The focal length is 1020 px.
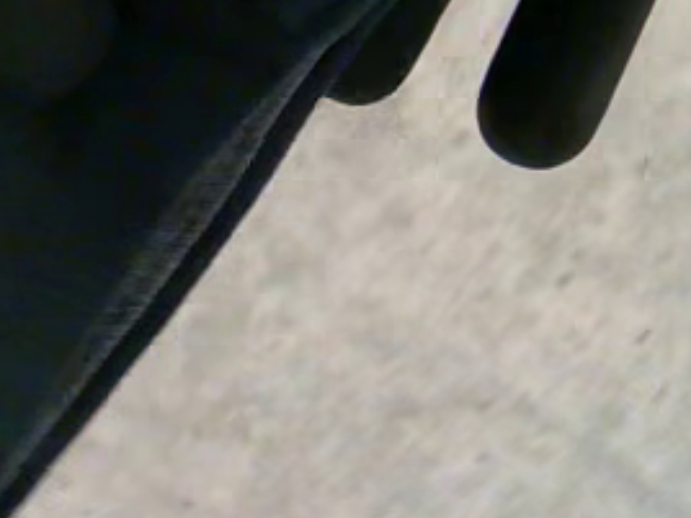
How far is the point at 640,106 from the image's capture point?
0.56 metres

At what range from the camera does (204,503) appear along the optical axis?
59.8cm

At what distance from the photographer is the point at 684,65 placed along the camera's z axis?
0.56 metres

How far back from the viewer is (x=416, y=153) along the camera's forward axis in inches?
22.72

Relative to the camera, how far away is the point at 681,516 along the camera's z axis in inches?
22.70

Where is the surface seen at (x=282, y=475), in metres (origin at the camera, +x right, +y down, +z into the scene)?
(-0.037, 0.121, 0.593)

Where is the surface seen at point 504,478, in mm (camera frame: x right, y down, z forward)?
(84, 117, 583)

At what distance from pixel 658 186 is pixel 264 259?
218 mm

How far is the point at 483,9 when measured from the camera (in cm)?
57.0

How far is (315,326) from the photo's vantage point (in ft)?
1.93

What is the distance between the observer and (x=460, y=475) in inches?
23.02

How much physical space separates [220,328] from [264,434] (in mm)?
64

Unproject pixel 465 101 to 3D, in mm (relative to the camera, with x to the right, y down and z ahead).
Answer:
(66, -88, 573)

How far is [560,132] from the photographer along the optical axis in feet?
0.45
